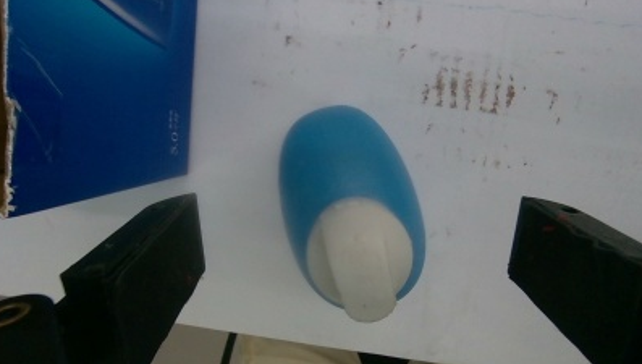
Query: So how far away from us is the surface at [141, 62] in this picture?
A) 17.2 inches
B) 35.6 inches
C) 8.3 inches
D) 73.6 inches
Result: C
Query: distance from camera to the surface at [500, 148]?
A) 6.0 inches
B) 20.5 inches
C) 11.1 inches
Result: C
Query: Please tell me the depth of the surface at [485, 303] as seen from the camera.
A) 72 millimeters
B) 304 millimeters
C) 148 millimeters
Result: B
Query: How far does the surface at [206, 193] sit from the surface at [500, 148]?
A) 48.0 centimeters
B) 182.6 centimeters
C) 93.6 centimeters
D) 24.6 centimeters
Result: D
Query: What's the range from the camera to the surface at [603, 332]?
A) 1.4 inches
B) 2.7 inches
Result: B
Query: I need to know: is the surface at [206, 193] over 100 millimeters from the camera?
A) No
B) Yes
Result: B
